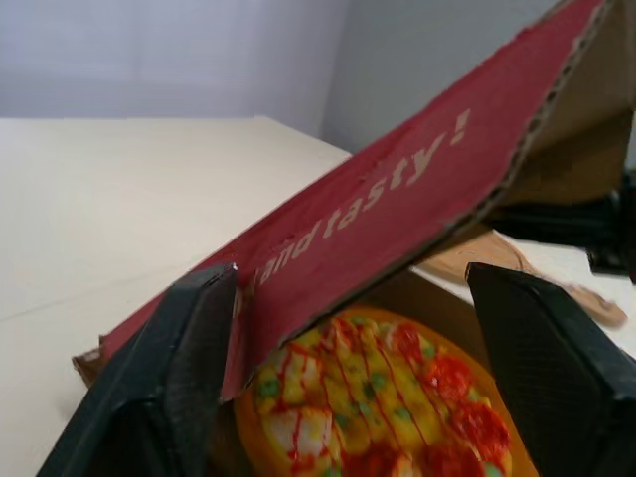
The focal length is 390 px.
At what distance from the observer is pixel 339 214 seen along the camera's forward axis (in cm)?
10.2

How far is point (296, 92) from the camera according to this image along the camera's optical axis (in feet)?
3.127

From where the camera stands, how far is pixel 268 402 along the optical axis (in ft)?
0.664

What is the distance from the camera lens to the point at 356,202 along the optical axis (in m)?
0.098

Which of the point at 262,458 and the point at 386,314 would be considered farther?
the point at 386,314

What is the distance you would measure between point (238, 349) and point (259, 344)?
11 mm

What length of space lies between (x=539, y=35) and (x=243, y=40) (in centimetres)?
83.8

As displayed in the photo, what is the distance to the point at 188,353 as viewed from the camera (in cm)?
6.5

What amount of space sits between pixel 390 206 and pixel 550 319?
3.7 cm

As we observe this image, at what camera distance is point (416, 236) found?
2.73 inches

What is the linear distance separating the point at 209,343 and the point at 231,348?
28mm

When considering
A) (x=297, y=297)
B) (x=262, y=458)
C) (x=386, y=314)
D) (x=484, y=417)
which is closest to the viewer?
(x=297, y=297)

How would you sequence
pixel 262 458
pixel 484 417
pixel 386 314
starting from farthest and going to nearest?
pixel 386 314, pixel 484 417, pixel 262 458

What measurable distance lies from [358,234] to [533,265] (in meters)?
0.529

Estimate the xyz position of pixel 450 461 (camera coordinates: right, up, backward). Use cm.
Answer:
(6.8, -11.6, -20.0)

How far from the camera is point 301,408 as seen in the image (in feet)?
0.668

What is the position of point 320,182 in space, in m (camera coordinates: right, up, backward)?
(0.001, 0.018, -0.131)

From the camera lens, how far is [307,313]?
0.081 m

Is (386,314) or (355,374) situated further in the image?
(386,314)

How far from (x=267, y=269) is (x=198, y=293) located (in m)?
0.037

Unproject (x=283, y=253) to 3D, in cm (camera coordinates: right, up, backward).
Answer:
(-1.0, -0.5, -11.2)

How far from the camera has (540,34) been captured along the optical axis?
0.076 metres
